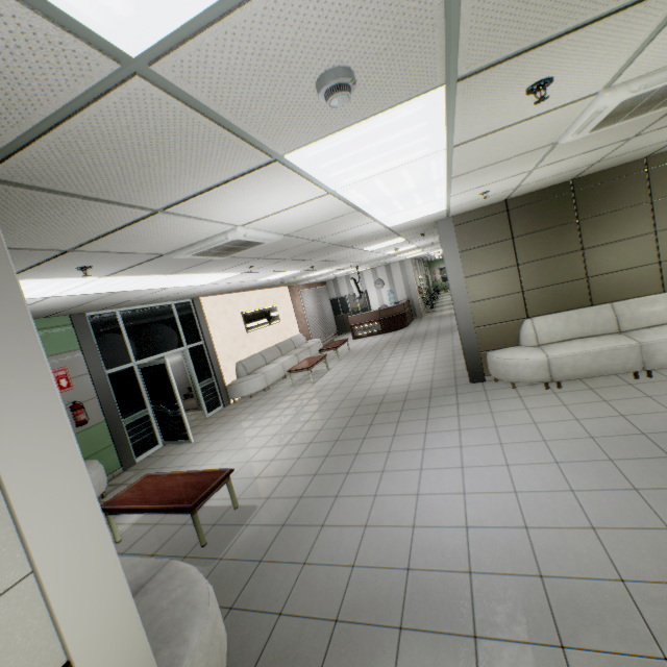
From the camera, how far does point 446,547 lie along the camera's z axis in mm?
2969

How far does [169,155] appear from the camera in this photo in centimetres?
168

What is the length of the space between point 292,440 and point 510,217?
567 cm

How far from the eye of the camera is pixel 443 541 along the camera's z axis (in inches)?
120

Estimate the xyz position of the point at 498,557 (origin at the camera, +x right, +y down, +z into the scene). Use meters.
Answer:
(1.36, 1.84, 2.75)

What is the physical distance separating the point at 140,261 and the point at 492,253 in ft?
18.8

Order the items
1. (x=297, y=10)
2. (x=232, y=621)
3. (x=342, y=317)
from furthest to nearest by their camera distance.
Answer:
1. (x=342, y=317)
2. (x=232, y=621)
3. (x=297, y=10)

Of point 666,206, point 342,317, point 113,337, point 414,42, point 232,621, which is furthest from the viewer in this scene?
point 342,317

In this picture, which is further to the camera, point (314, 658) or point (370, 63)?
point (314, 658)

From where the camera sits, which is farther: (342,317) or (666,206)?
(342,317)

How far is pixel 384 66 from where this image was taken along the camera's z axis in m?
1.41

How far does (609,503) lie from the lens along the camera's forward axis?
299 cm

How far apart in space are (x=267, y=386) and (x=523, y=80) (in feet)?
31.9

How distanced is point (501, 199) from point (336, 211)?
148 inches

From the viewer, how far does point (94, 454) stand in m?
6.36

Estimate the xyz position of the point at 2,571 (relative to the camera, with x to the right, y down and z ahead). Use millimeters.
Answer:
(-1286, 925, 1296)

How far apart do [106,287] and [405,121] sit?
451 centimetres

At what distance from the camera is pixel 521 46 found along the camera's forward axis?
151 cm

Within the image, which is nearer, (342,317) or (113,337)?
(113,337)

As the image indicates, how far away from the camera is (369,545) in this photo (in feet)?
10.6

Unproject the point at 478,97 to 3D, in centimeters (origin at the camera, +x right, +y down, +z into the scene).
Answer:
(83, -134, 189)

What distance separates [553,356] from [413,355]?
4966 mm

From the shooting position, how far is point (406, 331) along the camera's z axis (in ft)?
49.0
